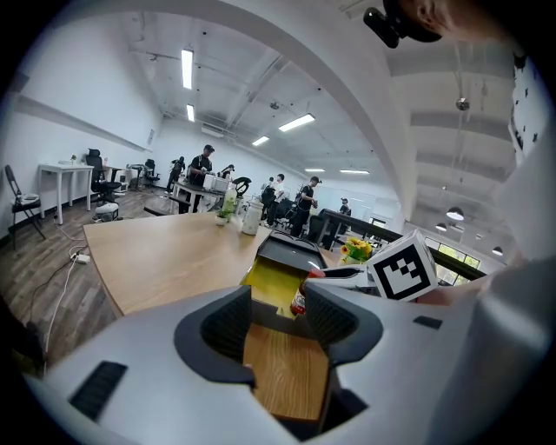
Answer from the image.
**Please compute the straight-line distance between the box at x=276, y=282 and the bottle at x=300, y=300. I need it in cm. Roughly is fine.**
about 11 centimeters

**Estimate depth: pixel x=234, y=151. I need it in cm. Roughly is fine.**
about 513 centimeters

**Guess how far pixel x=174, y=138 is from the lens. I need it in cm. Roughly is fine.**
about 373 centimeters

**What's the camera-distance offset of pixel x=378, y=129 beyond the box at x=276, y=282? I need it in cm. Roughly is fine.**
about 90 centimeters

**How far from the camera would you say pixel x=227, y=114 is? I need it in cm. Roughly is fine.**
about 382 centimeters

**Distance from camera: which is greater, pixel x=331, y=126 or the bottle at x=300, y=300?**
pixel x=331, y=126

